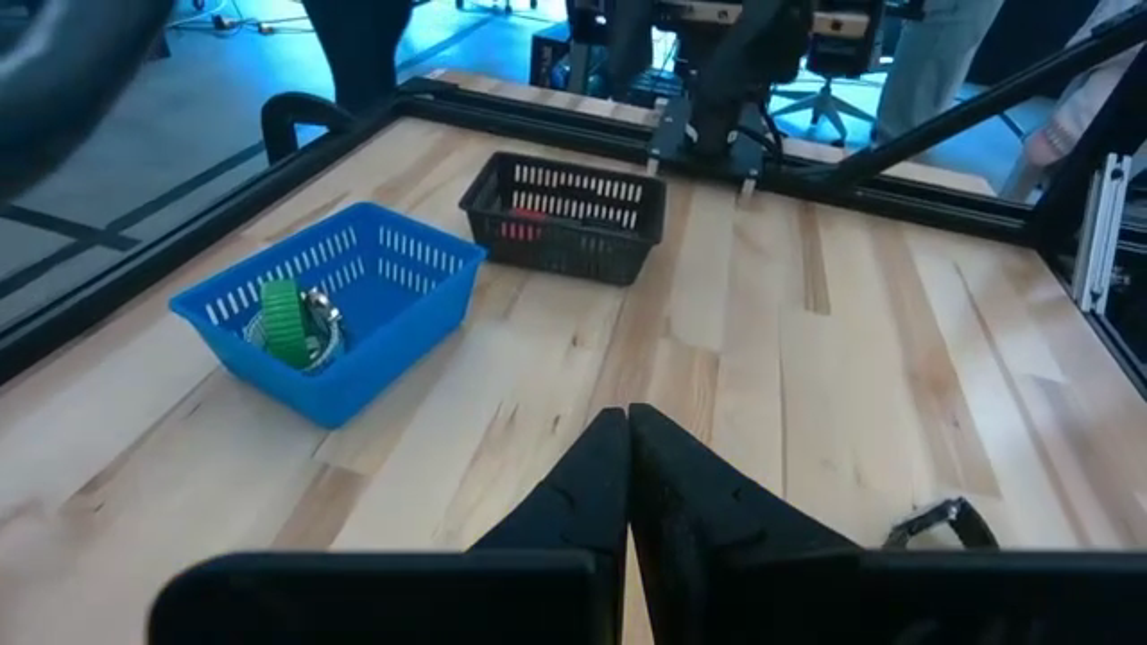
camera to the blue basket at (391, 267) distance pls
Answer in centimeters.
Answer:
Around 42.9cm
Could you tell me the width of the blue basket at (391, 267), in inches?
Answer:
Around 5.9in
